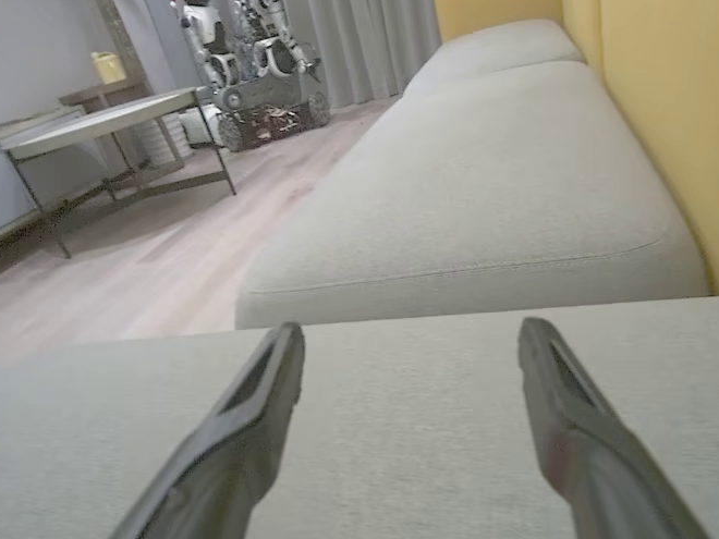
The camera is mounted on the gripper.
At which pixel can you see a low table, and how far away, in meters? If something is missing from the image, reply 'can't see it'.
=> (120,120), 2.1 m
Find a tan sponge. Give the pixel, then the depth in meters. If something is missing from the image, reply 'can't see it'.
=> can't see it
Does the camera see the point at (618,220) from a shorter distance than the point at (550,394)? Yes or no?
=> no
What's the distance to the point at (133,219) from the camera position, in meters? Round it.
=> 2.5 m
